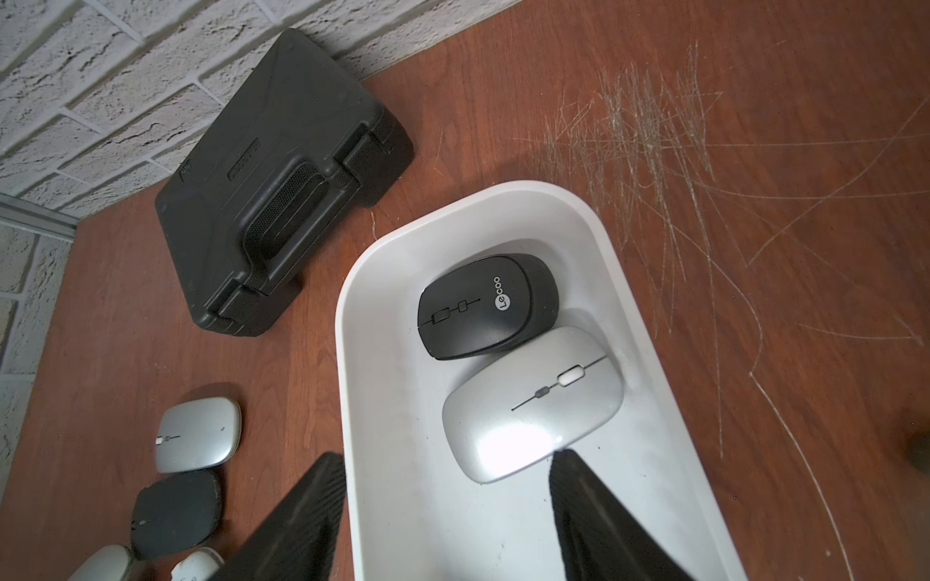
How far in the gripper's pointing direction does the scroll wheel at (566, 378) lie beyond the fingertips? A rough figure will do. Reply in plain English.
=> In the gripper's forward direction, the gap from the tips to the scroll wheel at (566, 378) measures 0.08 meters.
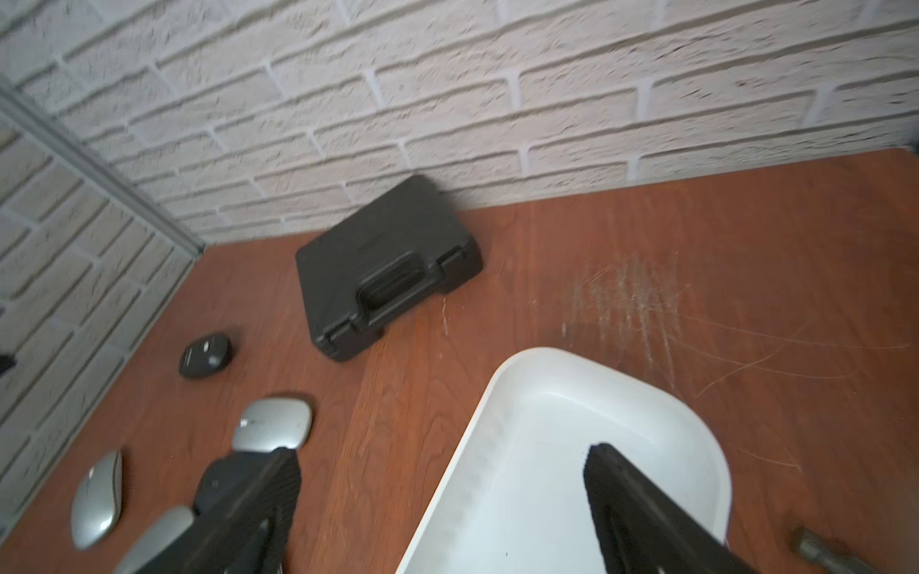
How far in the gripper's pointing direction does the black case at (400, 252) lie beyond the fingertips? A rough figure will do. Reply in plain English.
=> In the gripper's forward direction, the gap from the tips to the black case at (400, 252) measures 0.32 meters.
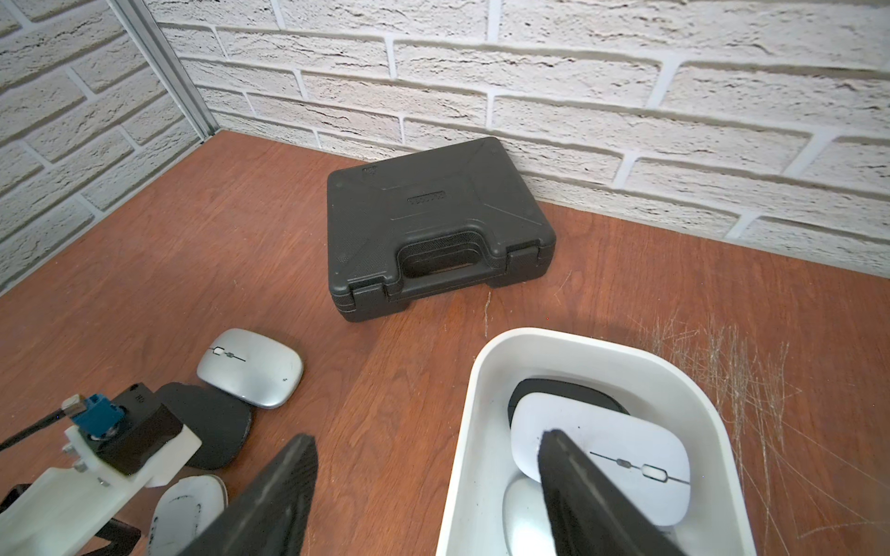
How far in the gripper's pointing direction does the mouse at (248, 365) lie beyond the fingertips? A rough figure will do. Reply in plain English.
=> In the gripper's forward direction, the gap from the tips to the mouse at (248, 365) measures 0.18 meters.
